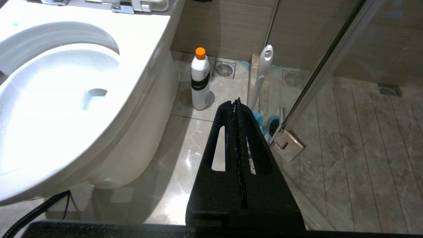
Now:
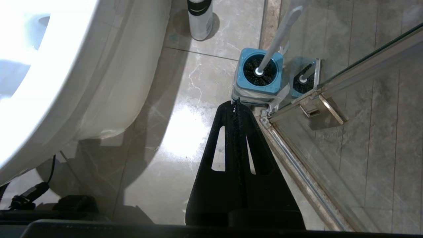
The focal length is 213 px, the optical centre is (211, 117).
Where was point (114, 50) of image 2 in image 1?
[144, 103]
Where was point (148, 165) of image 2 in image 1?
[152, 213]
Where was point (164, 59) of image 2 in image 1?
[171, 124]
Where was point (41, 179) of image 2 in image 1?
hidden
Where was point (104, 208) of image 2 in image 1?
out of view
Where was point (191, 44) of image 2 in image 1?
[193, 112]
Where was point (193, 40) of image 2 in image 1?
[194, 110]
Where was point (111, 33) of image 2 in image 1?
[144, 92]
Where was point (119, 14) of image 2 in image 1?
[150, 81]
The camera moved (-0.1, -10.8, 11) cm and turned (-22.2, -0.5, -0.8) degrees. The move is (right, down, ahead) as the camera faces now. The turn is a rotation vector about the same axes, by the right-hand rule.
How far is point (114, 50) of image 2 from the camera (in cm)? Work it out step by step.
Same point in image 1: (144, 103)
Lens distortion: small
Corrected for the turn = (144, 103) rotated by (22.2, 0.5, 0.8) degrees = (140, 12)
Shift in y = 12 - 50 = -38 px
Pixels from centre = 12 - 117 = -105 px
Depth = (focal length * move down - pixels from centre * move ahead) / shift = (213 * (-10.8) - (-105) * 11) / (-38) = (-2300.4 - (-1155)) / (-38) = -1145.4 / (-38) = 30.1 cm
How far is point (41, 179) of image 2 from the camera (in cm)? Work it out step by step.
Same point in image 1: hidden, so can't triangulate
Depth ~ 59.5 cm
